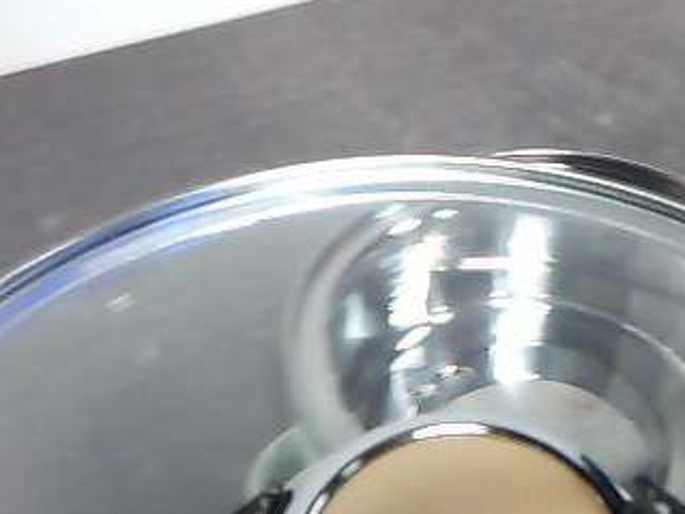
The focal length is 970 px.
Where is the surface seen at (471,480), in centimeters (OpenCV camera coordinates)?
(1.4, 2.5, 10.6)

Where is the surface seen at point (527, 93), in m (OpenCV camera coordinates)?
(0.149, -0.132, 0.784)

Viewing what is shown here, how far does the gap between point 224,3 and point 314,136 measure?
200 mm

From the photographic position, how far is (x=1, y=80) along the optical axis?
0.847m

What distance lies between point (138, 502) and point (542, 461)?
12.1 centimetres

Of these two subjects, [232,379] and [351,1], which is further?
[351,1]

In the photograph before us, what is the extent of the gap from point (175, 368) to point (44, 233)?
1.740 ft

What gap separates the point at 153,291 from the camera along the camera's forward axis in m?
0.193

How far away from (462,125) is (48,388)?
60.3 cm

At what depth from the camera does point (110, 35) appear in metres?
0.869

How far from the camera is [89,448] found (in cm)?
19.8

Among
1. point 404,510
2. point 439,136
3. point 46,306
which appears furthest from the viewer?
point 439,136

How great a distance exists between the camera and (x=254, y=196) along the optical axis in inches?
7.63

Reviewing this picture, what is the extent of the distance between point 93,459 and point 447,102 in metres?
0.621

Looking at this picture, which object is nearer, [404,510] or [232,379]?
[404,510]

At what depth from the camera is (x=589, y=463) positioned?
0.109m

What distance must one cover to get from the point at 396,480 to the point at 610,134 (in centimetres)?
67.3

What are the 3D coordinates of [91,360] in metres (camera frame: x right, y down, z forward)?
(-0.047, 0.020, 0.192)

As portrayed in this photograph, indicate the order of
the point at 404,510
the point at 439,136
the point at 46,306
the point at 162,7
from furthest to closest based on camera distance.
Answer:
the point at 162,7 → the point at 439,136 → the point at 46,306 → the point at 404,510

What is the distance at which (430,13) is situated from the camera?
34.83 inches

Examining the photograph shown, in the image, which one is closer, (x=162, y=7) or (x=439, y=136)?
(x=439, y=136)

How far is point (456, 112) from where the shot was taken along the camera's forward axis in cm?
77.3

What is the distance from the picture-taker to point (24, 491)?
19.3cm
